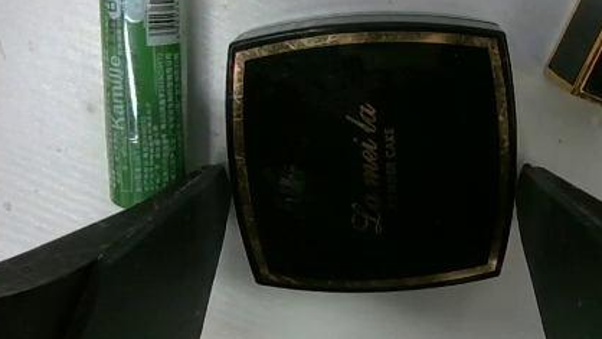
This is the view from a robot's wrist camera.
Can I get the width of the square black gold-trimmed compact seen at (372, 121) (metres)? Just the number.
0.066

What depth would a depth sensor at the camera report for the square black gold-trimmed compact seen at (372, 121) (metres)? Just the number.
0.127

